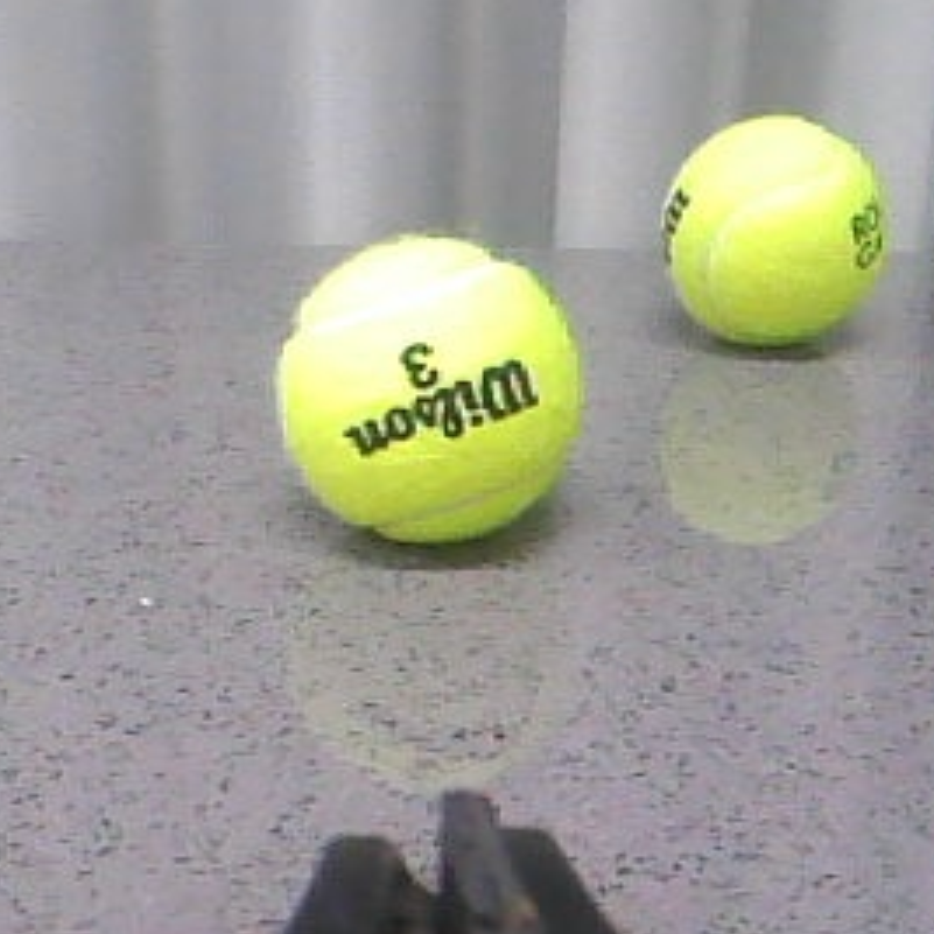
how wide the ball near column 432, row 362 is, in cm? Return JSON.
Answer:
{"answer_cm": 6.7}
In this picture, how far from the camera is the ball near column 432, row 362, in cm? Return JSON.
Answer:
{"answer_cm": 36.0}
